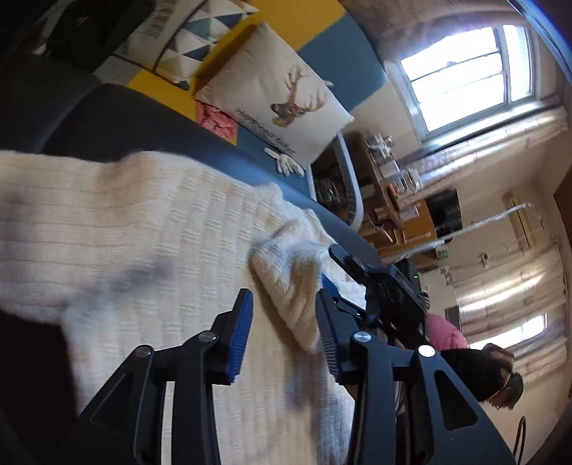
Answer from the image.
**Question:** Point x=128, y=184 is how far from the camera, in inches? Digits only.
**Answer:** 5.7

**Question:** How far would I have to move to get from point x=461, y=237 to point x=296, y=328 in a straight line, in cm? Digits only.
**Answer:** 310.4

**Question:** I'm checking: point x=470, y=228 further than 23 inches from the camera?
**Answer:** yep

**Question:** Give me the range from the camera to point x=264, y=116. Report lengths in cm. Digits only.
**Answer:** 61.8

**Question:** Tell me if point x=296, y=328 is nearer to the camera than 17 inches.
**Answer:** yep

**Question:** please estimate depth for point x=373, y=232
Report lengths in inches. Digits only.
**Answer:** 52.4

